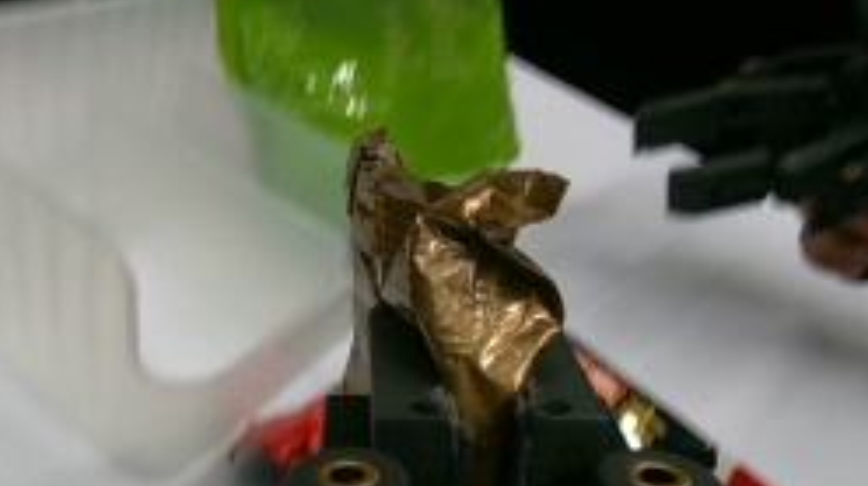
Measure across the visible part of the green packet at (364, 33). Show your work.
Physical span ≈ 12.2 cm
Opposite edges: (218, 33), (502, 33)
Apparent span = 502 - 218 = 284 px
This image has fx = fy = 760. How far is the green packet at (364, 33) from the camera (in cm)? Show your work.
Depth = focal length · physical span / apparent span = 760 · 12.2 / 284 = 32.6 cm
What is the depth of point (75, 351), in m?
0.220
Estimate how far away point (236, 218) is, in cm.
27.6
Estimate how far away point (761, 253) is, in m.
0.475
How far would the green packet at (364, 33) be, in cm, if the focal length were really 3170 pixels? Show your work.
Depth = focal length · physical span / apparent span = 3170 · 12.2 / 284 = 136.2 cm
